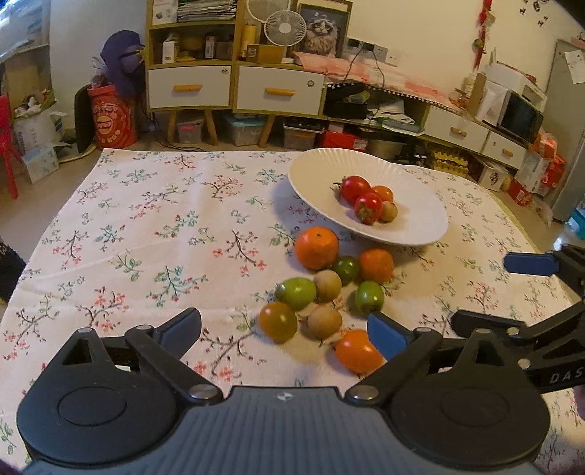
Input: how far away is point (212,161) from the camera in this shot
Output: 39.4 cm
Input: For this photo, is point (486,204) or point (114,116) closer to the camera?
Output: point (486,204)
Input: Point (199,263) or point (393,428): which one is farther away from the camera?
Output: point (199,263)
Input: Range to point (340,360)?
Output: 19.2 cm
